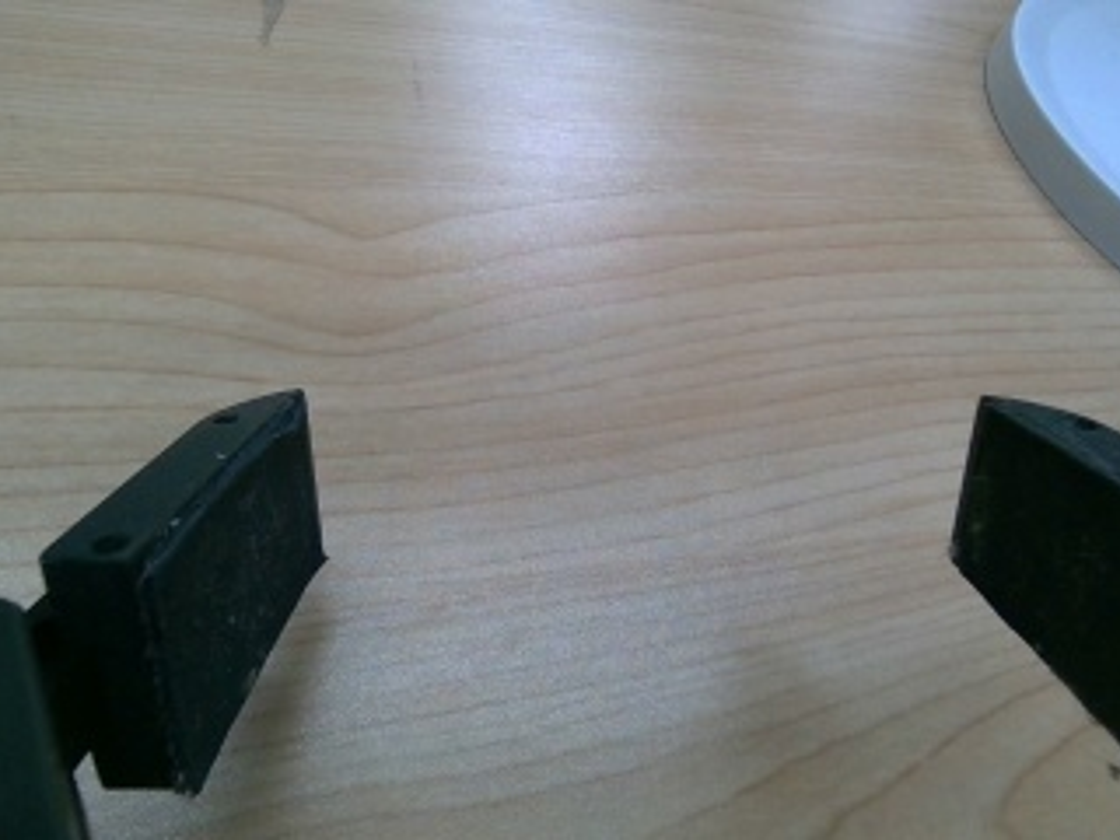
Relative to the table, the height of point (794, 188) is 0 millimeters.
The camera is 106 millimeters above the table.
